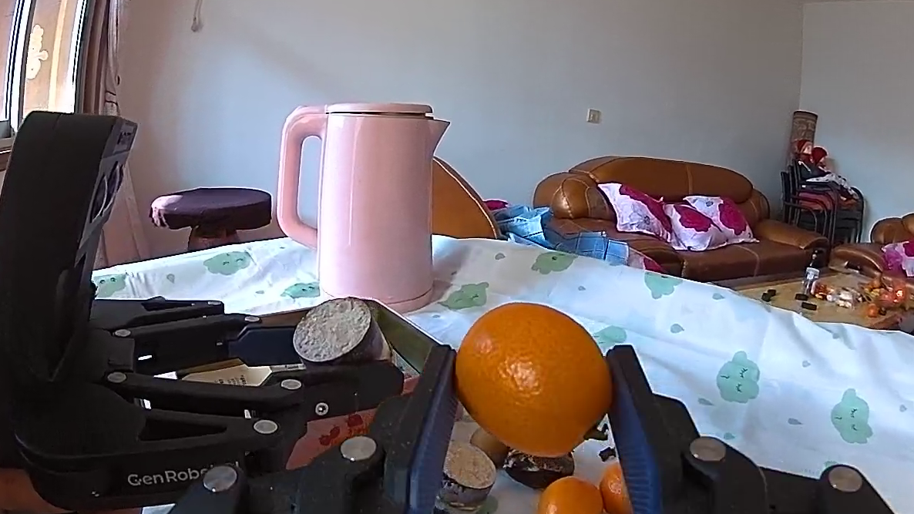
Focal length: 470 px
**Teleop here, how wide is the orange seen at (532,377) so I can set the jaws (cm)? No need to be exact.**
Close to 4 centimetres.

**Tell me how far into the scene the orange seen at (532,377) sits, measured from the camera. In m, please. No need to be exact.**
Estimated at 0.10 metres.

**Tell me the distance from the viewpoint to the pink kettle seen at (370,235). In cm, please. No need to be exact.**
Somewhere near 49 centimetres.

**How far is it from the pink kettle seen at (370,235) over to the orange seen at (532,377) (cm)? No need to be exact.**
Close to 43 centimetres.

